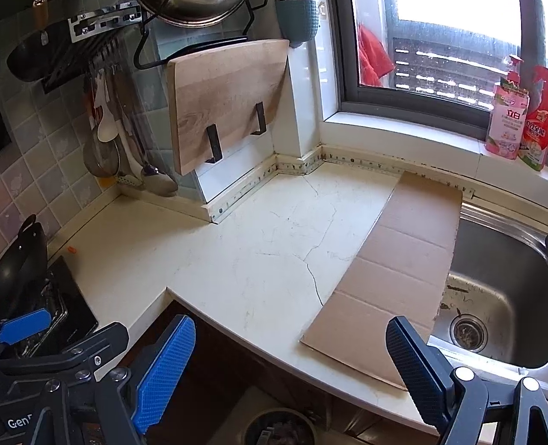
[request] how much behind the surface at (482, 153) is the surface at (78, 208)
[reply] 249 millimeters
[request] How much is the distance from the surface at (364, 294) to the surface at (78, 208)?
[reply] 952 millimeters
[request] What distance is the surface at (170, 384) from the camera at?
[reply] 87 millimeters
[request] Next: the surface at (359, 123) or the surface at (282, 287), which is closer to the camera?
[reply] the surface at (282, 287)
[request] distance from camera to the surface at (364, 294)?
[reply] 401 millimeters
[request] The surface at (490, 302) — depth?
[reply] 553 millimeters
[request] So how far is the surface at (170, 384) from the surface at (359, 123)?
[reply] 764 millimeters
